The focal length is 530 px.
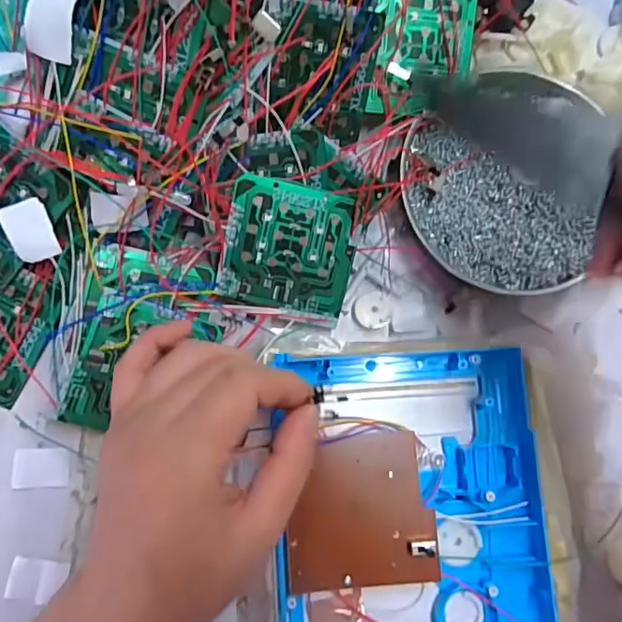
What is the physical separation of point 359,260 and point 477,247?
74 millimetres

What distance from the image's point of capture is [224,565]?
0.198 m

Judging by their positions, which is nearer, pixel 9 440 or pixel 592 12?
pixel 9 440

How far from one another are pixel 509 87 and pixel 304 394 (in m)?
0.240

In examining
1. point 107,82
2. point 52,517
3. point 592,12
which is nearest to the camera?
point 107,82

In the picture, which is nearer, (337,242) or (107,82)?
(107,82)

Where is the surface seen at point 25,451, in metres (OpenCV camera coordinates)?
(-0.153, 0.075, 0.283)

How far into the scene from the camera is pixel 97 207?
274 mm

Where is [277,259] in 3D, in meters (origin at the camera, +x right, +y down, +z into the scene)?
(-0.018, -0.029, 0.292)

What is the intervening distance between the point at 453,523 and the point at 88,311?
0.718 ft

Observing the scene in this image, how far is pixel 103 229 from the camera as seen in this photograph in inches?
10.82

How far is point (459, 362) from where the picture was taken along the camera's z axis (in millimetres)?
283

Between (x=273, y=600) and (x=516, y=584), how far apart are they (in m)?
0.124

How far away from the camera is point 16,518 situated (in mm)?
278

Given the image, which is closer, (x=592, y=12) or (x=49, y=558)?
(x=49, y=558)

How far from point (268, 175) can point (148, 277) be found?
86 millimetres

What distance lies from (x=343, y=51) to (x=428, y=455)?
0.219 metres

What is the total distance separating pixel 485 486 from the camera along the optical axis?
0.903ft

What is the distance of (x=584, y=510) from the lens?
1.003 feet

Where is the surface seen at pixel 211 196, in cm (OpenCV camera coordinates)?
(-5.3, -6.1, 27.9)

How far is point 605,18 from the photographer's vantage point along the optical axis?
35.6 cm

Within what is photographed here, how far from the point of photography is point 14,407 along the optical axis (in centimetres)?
28.9

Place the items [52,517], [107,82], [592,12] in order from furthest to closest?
[592,12] → [52,517] → [107,82]
